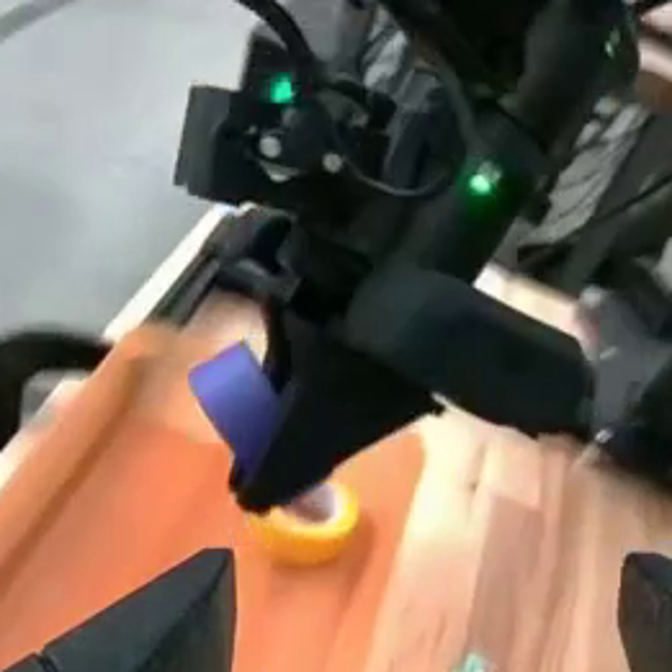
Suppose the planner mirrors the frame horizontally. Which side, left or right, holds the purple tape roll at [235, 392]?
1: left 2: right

2: right

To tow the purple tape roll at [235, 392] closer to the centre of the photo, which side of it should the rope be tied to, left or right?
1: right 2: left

1: right

